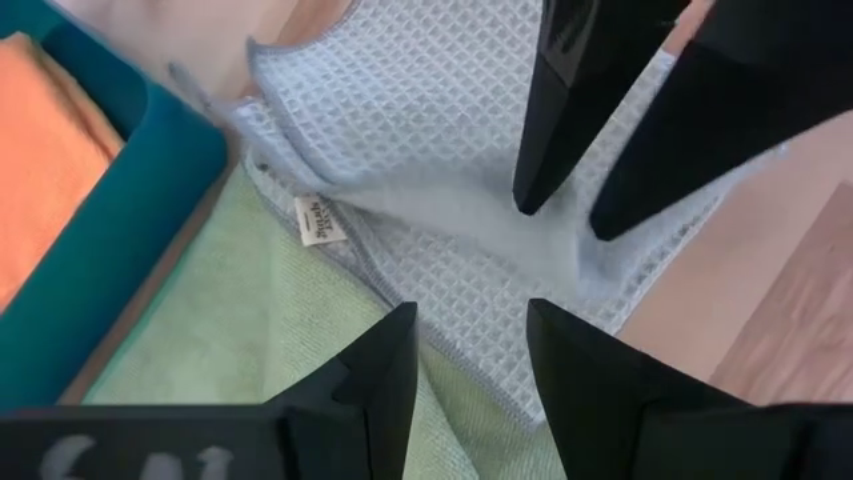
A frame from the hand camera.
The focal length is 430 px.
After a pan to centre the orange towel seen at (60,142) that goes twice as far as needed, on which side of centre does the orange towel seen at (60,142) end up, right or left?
Right
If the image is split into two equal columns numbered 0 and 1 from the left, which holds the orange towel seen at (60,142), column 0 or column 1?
Column 0
